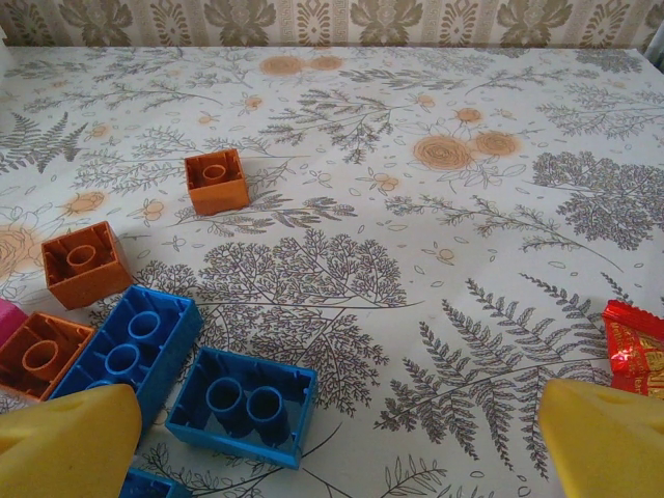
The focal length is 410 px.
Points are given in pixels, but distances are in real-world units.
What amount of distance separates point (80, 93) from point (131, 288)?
25.0cm

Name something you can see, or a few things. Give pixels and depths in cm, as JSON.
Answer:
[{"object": "red snack packet", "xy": [635, 348], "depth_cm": 16.2}, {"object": "longer blue brick", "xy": [130, 348], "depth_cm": 16.3}, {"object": "small blue brick", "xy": [244, 406], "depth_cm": 15.1}]

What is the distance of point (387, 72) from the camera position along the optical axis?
36.0 centimetres

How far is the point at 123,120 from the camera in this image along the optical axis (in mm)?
310

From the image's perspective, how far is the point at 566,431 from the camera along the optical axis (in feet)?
0.278

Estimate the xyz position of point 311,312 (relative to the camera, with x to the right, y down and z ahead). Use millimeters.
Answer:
(-11, 31, 199)

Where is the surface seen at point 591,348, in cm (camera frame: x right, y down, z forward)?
(11.9, 4.6, 18.5)

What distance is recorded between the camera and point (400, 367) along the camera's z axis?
0.589ft

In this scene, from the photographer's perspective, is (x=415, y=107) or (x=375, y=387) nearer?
(x=375, y=387)

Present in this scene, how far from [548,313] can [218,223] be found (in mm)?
184

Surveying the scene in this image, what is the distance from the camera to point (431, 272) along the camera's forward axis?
0.214 m

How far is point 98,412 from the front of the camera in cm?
7.9

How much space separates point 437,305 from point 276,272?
0.084 meters

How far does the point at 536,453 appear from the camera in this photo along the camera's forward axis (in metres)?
0.156

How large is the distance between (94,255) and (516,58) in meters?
0.385

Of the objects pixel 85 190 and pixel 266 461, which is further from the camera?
pixel 85 190

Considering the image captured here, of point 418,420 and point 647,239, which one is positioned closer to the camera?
point 418,420

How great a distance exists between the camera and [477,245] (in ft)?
0.742
